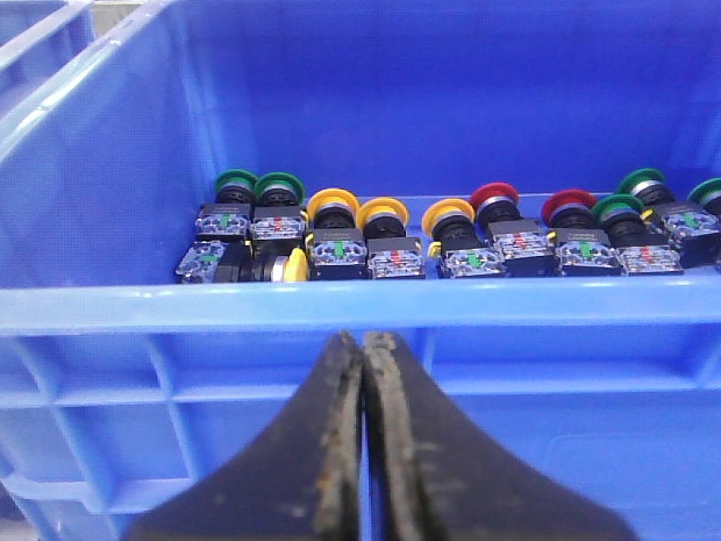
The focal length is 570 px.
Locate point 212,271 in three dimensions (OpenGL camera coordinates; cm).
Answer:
(-8.9, -0.1, -34.3)

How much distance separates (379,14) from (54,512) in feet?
1.072

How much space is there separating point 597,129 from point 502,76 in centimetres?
8.7

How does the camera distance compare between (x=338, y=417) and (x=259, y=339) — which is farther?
(x=259, y=339)

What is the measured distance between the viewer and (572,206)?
392mm

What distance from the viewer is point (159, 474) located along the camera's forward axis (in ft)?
0.578

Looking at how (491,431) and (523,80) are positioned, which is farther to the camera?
(523,80)

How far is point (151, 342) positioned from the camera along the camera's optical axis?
130 mm

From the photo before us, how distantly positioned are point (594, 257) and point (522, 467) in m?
0.314

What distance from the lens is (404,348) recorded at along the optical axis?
10.5 centimetres

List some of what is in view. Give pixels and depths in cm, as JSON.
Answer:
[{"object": "bin", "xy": [104, 304], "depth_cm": 12.8}]

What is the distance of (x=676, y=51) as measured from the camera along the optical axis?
39.3cm

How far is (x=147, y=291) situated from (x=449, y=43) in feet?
1.045

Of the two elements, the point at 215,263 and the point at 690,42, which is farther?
the point at 690,42

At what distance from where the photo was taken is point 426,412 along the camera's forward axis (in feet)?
0.270

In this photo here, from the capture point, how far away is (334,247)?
36.3 centimetres

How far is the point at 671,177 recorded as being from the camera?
451mm

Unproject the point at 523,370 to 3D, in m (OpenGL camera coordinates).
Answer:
(0.041, -0.025, -0.147)
